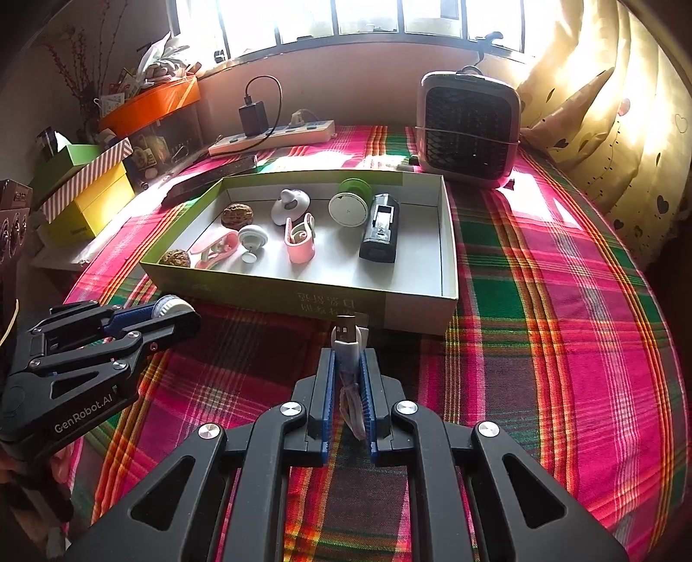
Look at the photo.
Q: ok so pixel (197, 282) and pixel (477, 382), which one is further away from the camera in this shot
A: pixel (197, 282)
Q: Estimate depth: pixel (401, 337). [millimeters]
A: 155mm
Q: How far does the camera sit from pixel (294, 261), in millimeters?
A: 204mm
